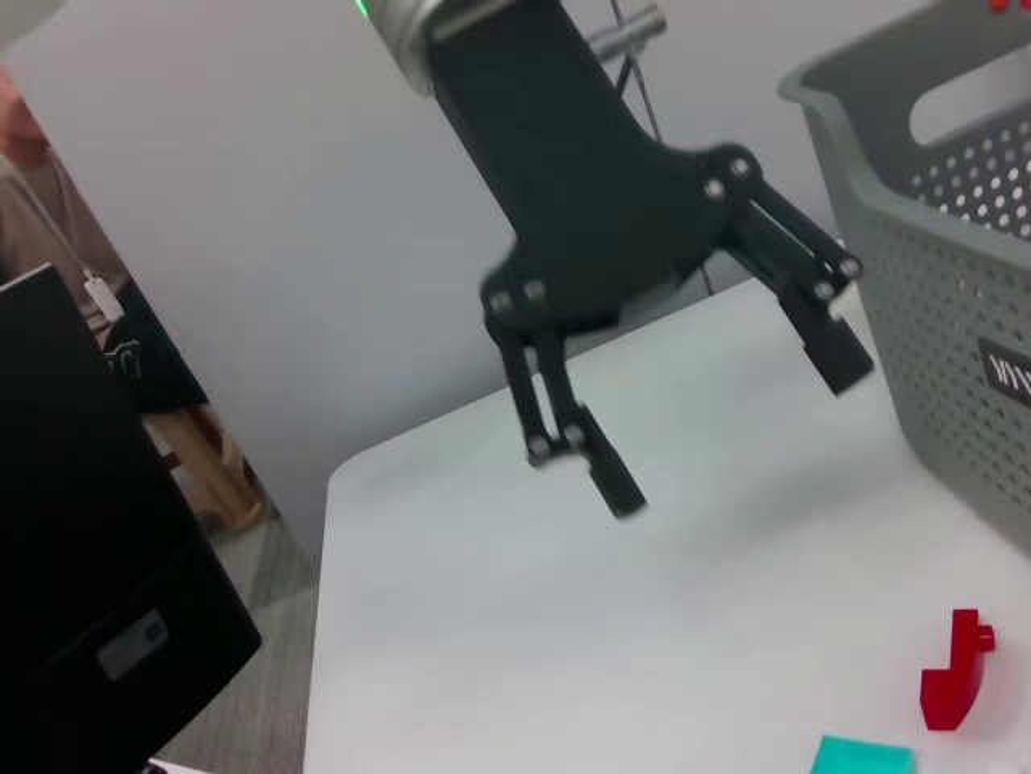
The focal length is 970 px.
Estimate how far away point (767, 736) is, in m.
0.38
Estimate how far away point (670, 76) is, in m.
0.71
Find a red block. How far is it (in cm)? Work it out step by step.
Location: (951, 689)
Edge pixels: (930, 729), (978, 615)
Apparent span = sqrt((978 - 930)^2 + (729 - 615)^2) = 124 px
Real span ≈ 4.9 cm
Distance = focal length * real span / apparent span = 970 * 4.9 / 124 = 38.3 cm
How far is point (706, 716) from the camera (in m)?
0.40
